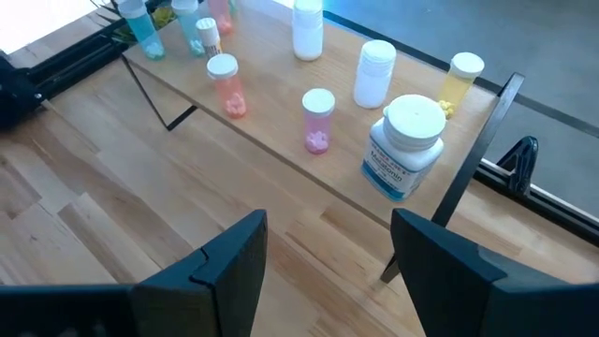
Which side of the yellow bottle at <466, 66>, left or right in the camera view, faces away from the pink bottle at <319, 98>?
right
Which is nearer the left edge of the frame, the pink bottle at <319, 98> or the yellow bottle at <466, 66>?
the pink bottle
In standard image coordinates, where y grows downward, which of the pink bottle at <319, 98> or the plain white bottle at <306, 22> has the larger y value?
the pink bottle
